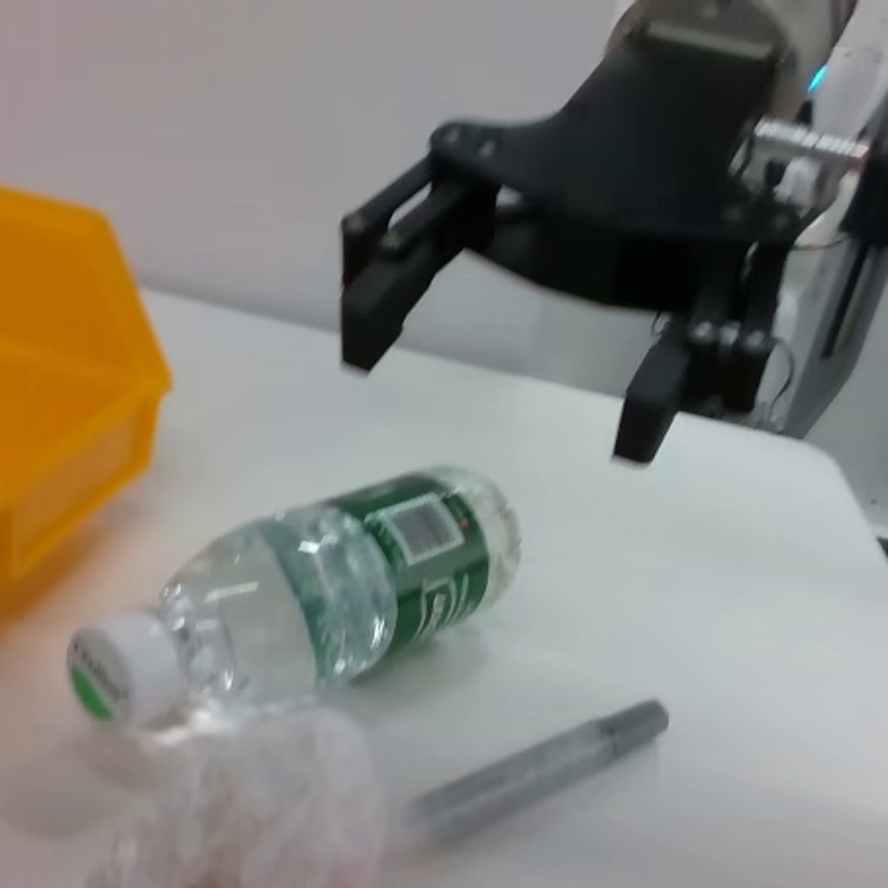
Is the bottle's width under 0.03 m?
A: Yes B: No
B
